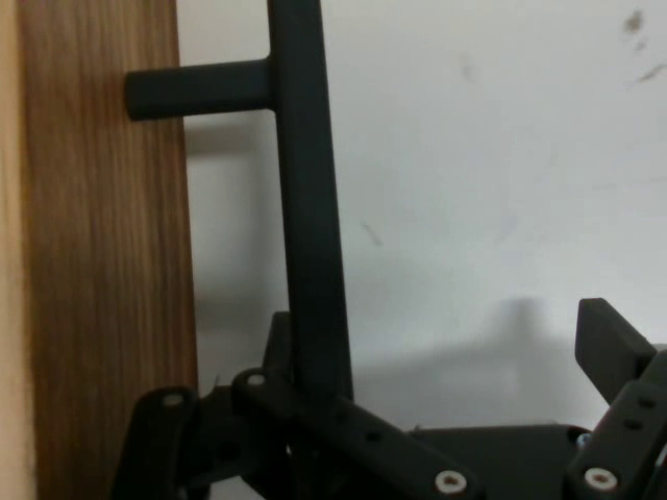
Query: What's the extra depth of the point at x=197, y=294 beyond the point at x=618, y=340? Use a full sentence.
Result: Along the optical axis, the point at x=197, y=294 is offset behind the point at x=618, y=340 by 0.080 m.
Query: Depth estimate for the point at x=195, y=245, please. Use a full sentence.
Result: The range from the camera to the point at x=195, y=245 is 0.237 m.
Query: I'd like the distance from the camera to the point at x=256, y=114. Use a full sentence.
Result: The camera is separated from the point at x=256, y=114 by 0.240 m.
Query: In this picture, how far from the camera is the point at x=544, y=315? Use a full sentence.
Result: The z-distance from the camera to the point at x=544, y=315 is 0.220 m.
